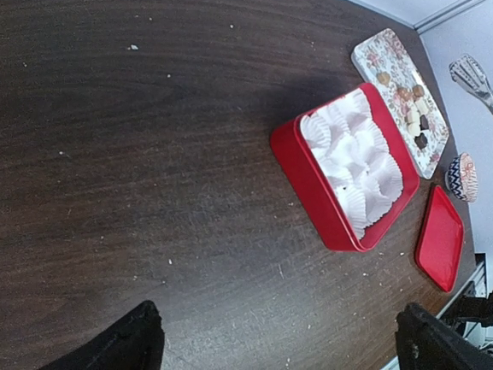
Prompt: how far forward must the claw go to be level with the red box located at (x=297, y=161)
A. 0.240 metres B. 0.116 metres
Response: A.

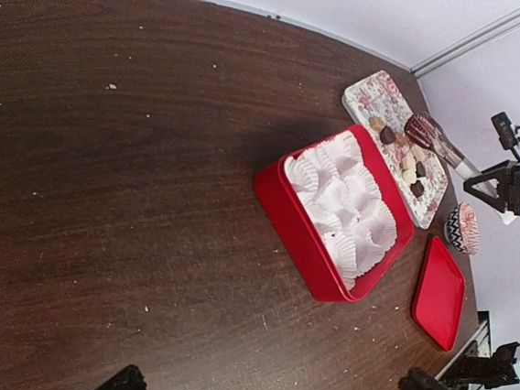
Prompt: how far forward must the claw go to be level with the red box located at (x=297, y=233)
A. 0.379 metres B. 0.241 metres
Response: B.

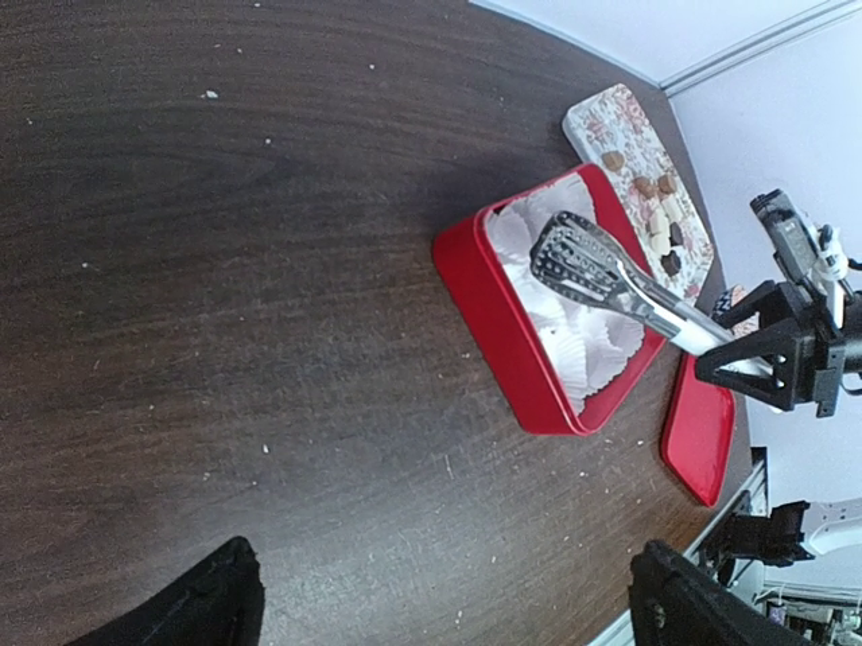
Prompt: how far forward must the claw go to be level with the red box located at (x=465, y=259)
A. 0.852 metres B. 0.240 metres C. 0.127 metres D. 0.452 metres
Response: B.

